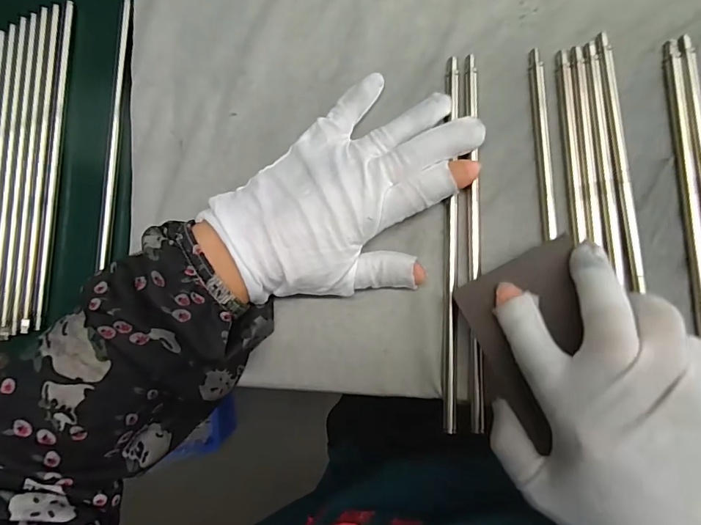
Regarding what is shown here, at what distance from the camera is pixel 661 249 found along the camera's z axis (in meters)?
0.261

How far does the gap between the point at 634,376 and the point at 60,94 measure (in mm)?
386

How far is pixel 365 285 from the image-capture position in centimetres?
26.4

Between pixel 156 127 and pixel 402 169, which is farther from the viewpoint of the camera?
pixel 156 127

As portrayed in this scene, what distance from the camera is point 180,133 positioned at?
0.998 feet

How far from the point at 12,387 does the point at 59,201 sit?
0.151 m

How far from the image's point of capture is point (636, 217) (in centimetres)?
26.0

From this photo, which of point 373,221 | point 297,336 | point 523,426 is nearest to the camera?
point 523,426

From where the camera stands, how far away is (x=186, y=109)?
0.993 ft

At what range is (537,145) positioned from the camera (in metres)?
0.271

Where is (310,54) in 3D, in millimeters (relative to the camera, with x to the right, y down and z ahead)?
(-27, -138, 299)

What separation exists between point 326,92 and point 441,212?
0.359 feet

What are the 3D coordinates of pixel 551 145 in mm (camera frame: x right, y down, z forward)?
(120, -70, 269)

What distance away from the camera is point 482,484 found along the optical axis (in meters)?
0.278

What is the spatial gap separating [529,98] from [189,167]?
22.2 cm

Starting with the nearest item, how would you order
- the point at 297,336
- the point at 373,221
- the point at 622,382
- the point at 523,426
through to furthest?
the point at 622,382
the point at 523,426
the point at 373,221
the point at 297,336

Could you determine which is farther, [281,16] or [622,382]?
[281,16]

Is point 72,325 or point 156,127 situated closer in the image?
point 72,325

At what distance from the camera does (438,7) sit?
0.286 metres

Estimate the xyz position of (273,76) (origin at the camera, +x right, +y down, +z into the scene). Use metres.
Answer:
(-0.052, -0.124, 0.301)

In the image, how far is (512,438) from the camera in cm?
22.2

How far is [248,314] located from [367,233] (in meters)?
0.085

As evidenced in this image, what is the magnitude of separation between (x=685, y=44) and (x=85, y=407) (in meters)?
0.385
